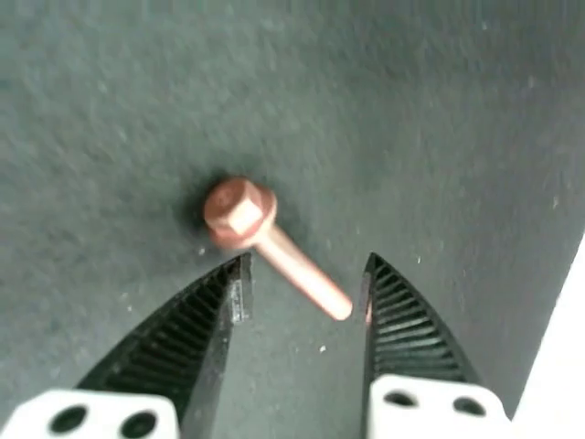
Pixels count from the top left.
Prompt: Could you work out the distance between the surface at [208, 339] and the surface at [204, 302]?
Response: 1.3 centimetres.

Prompt: How much distance lies between the surface at [132, 343] and the surface at [131, 352], point to point?
Response: 0.3 centimetres.

Prompt: How far off is the surface at [132, 343] from whoever took this picture?
1: 16.2 centimetres
2: 9.1 centimetres
Response: 2

Prompt: I'd like to know how much farther the surface at [208, 339] is than the surface at [68, 407] from where the camera is.
1: 9.9 centimetres
2: 21.0 centimetres
3: 4.6 centimetres
4: 2.2 centimetres
Response: 4

Prompt: How much distance lies between the surface at [156, 348] and the surface at [178, 363], point to point?
Response: 0.6 centimetres.

Prompt: What's the camera depth reading for the surface at [204, 302]?
1: 5.2 centimetres
2: 21.5 centimetres
3: 2.5 centimetres
4: 10.6 centimetres
Response: 4

Prompt: what is distance of the surface at [178, 363] to the camera
1: 8.9 centimetres
2: 5.0 centimetres
Response: 1

